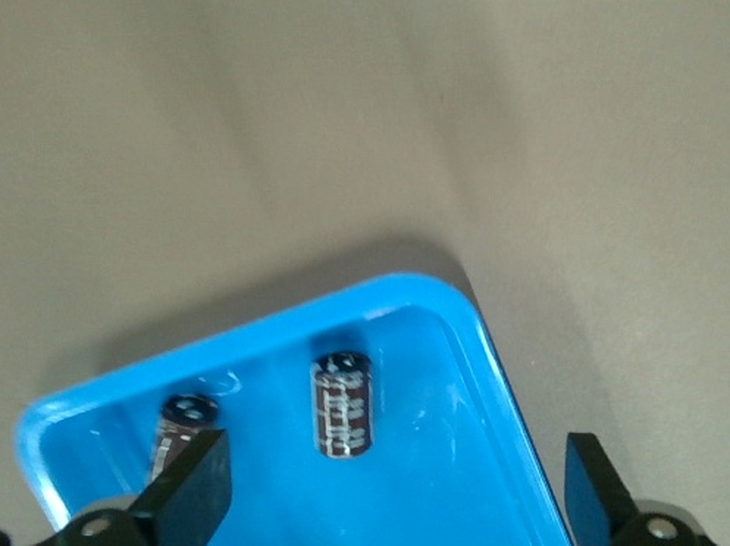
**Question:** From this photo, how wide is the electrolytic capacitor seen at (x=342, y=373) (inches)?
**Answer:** roughly 1.1 inches

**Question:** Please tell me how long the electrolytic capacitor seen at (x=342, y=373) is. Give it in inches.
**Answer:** roughly 2.0 inches

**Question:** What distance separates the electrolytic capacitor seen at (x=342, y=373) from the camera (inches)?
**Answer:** roughly 10.7 inches

